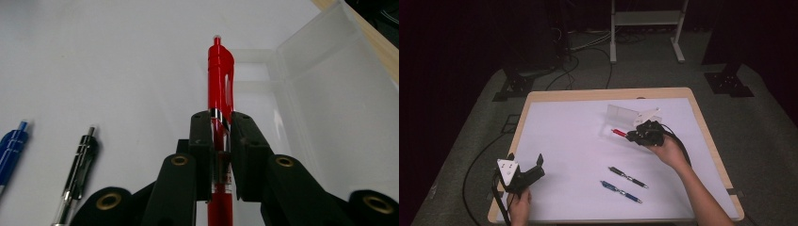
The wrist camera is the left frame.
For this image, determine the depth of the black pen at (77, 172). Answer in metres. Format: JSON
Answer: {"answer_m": 0.161}
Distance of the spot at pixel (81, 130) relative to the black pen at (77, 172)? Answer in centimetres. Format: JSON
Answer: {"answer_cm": 4.0}
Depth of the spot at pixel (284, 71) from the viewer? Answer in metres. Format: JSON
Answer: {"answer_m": 0.216}
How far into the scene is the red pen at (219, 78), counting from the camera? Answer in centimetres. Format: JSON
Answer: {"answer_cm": 9.9}
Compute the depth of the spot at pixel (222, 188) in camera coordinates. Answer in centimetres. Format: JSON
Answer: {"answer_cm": 7.9}
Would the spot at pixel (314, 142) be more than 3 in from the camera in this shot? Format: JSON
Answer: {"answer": true}
